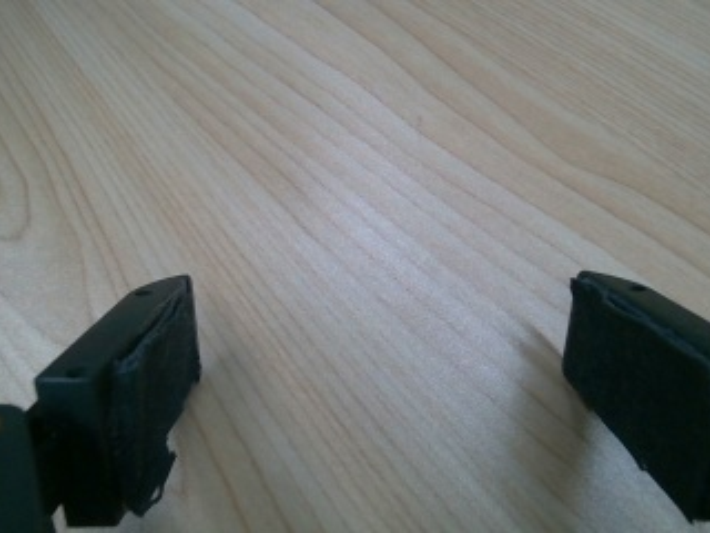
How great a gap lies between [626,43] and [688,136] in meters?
0.041

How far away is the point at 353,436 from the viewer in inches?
3.83

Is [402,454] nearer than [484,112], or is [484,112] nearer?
[402,454]

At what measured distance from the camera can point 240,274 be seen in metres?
0.114

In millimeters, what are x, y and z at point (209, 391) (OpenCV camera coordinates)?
(-31, 26, 100)

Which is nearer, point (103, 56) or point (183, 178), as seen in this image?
point (183, 178)

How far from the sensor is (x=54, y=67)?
0.146 metres

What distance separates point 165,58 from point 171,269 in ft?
0.253

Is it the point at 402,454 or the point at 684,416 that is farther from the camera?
the point at 402,454

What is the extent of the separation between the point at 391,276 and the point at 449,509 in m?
0.050

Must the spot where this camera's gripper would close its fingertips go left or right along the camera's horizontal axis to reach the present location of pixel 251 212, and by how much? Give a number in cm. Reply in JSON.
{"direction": "left", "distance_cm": 3.1}

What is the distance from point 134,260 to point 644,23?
0.583 ft

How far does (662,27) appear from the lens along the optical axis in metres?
0.163

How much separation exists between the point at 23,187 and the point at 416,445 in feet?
0.386

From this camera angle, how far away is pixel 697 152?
0.450 ft

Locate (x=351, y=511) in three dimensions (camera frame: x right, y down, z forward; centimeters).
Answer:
(-0.1, 4.6, 9.0)

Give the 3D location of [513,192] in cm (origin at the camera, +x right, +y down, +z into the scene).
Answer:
(4.2, -2.0, 12.8)

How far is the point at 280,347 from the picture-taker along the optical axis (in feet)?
0.346

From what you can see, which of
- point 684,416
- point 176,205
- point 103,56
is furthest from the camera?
point 103,56

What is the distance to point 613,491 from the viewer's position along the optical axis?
9.4 cm

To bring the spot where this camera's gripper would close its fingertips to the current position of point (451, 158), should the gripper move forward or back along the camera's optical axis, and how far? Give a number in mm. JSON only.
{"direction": "forward", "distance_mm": 20}

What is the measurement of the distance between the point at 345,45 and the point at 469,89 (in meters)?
0.042

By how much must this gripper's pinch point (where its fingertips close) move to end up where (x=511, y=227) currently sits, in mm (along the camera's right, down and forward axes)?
(34, -16, 10)

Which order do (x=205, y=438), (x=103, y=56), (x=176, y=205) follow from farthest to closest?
(x=103, y=56)
(x=176, y=205)
(x=205, y=438)

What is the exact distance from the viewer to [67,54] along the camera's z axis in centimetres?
15.0

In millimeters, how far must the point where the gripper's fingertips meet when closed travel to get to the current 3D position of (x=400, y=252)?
13

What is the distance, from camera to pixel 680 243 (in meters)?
0.122
